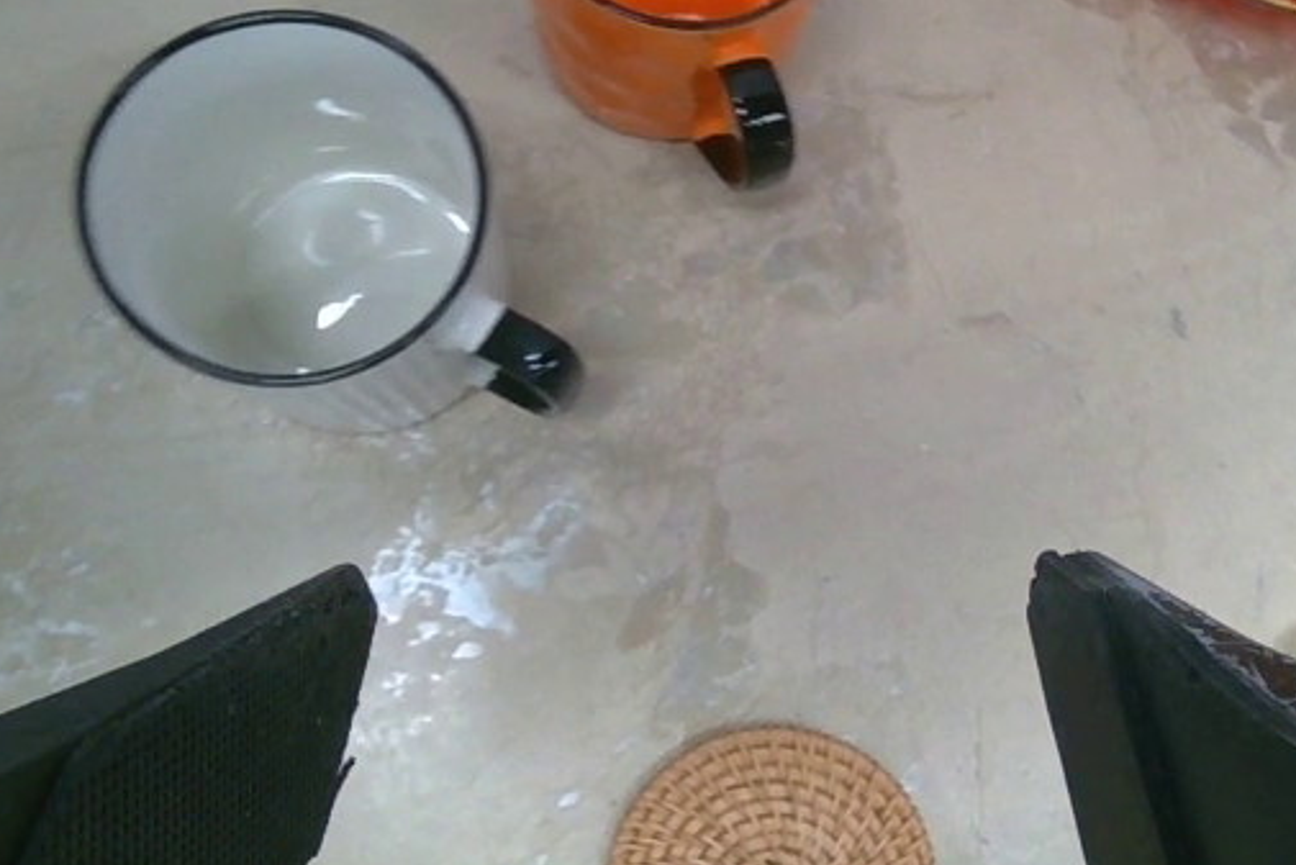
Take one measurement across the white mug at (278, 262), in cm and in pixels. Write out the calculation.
True span ≈ 8.4 cm
Opposite edges: (131, 328), (487, 169)
Apparent span = sqrt((487 - 131)^2 + (328 - 169)^2) = 390 px
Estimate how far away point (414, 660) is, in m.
0.323
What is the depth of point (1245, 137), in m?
0.396
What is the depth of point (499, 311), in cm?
26.0
